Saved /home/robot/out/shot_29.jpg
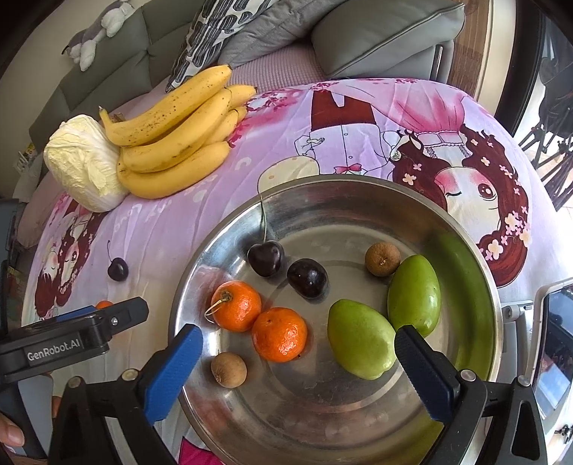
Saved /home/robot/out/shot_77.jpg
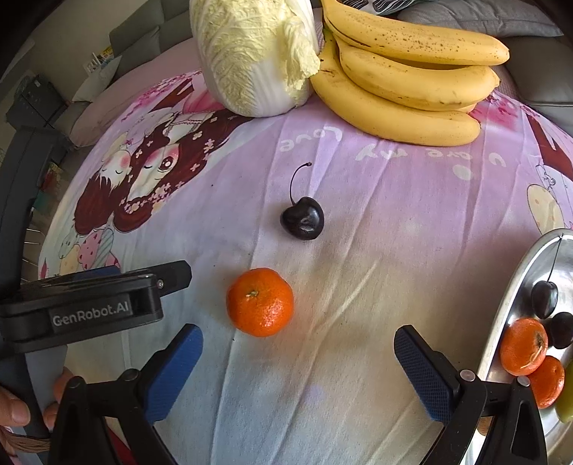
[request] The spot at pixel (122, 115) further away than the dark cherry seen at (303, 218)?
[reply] yes
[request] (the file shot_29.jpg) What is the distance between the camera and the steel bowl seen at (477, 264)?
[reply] about 118 mm
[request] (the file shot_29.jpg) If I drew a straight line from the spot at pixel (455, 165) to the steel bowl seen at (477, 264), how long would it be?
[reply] about 123 mm
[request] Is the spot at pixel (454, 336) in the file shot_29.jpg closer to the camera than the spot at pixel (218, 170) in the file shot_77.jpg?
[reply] yes
